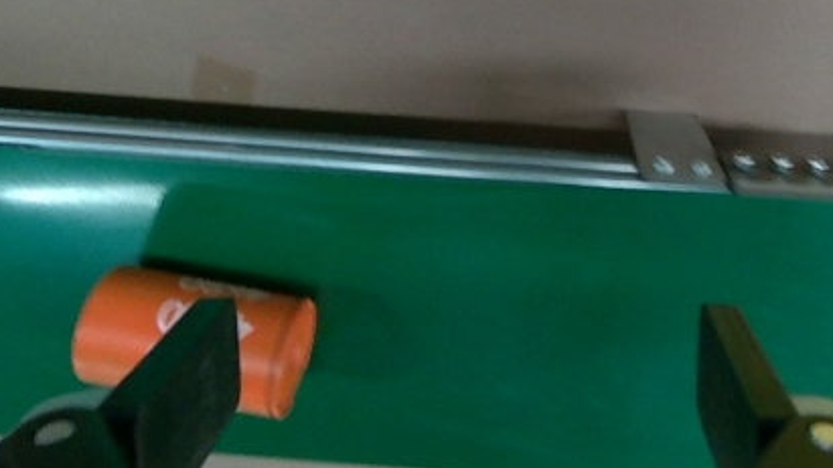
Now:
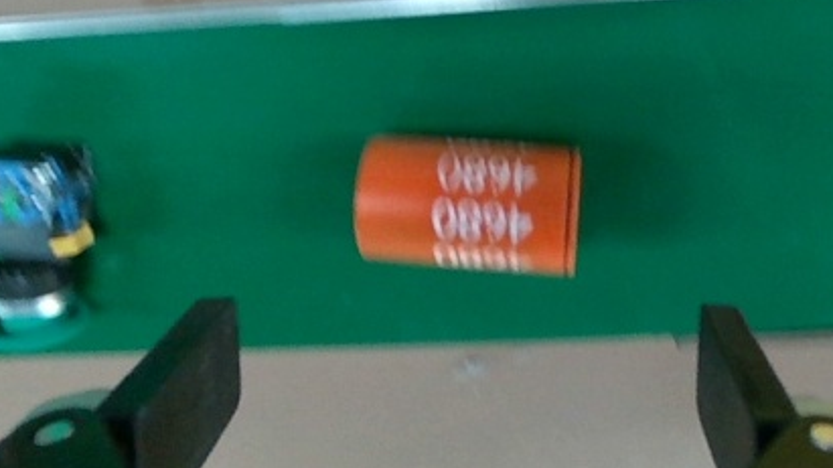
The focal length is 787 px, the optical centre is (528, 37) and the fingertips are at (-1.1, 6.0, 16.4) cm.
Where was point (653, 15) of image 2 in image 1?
[712, 206]
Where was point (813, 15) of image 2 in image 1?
out of view
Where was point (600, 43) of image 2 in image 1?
[658, 226]
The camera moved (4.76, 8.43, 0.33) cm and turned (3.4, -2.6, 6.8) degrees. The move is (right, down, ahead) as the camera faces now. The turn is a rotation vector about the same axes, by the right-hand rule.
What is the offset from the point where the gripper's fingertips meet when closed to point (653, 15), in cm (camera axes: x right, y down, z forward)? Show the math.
Same point in image 1: (712, 206)
Lens distortion: small
With the camera's turn undone = (712, 206) rotated by (-3.4, 2.6, -6.8) degrees = (775, 232)
Parallax in y = 232 - 15 = 217 px
Pixels from centre = 232 - 37 = 195 px
Depth = (focal length * move down - pixels from centre * move ahead) / parallax = (787 * 8.43 - 195 * 0.33) / 217 = (6634.41 - 64.35) / 217 = 6570.06 / 217 = 30.3 cm
Right of the camera = (x - centre x) * depth / focal length = (653 - 528) * 30.3 / 787 = 4.8 cm
Down from the camera = (y - centre y) * depth / focal length = (15 - 37) * 30.3 / 787 = -0.8 cm
From the fingertips = (right, down, depth) - fingertips = (4.8, -0.8, 30.3) - (-1.1, 6.0, 16.4) = (5.9, -6.8, 13.9) cm
Would the fingertips close on that exact spot? no
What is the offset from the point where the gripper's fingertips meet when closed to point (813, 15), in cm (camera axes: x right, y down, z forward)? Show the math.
Same point in image 1: out of view, so can't triangulate
Depth: about 29.4 cm
Right of the camera = (x - centre x) * depth / focal length = (813 - 528) * 29.4 / 787 = 10.6 cm
Down from the camera = (y - centre y) * depth / focal length = (15 - 37) * 29.4 / 787 = -0.8 cm
From the fingertips = (right, down, depth) - fingertips = (10.6, -0.8, 29.4) - (-1.1, 6.0, 16.4) = (11.7, -6.8, 13.0) cm
Would the fingertips close on that exact spot? no
